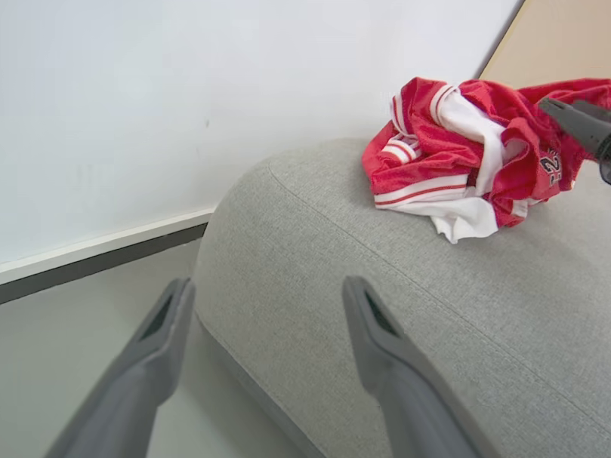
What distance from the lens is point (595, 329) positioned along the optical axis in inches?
12.74

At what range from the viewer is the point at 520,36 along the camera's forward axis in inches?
51.89

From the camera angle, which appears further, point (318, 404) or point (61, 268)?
point (61, 268)

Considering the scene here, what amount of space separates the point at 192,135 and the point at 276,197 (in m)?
0.299

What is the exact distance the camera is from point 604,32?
106.7 centimetres

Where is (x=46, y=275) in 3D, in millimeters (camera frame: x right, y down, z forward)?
(-401, 71, 518)

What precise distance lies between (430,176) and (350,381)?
0.210m

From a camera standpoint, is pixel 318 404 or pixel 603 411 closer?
pixel 603 411

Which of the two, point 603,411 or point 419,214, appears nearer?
point 603,411

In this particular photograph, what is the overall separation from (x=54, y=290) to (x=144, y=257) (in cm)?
16.9

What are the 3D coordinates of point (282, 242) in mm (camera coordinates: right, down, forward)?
(-24, 14, 370)

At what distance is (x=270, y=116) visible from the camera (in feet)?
2.433

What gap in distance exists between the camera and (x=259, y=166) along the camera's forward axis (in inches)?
16.76

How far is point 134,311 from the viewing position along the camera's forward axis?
566 millimetres

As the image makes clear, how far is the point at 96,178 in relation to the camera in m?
0.506

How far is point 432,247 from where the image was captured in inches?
13.81

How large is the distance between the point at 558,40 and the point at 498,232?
3.677 ft

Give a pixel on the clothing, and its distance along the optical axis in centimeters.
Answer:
(471, 152), 37.6 centimeters
